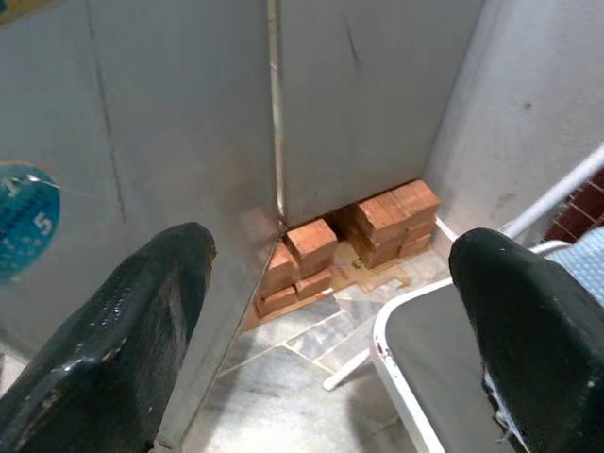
| range to the spot at pixel x=314, y=300 (metres) | 0.968 |
| Euclidean the spot at pixel x=582, y=258–the spot at pixel x=279, y=414 (metres) | 0.649 |
| the spot at pixel x=584, y=29 camera depth (metres) | 0.573 |
| the spot at pixel x=279, y=193/the spot at pixel x=582, y=258 closer to camera | spot at pixel x=582, y=258 |
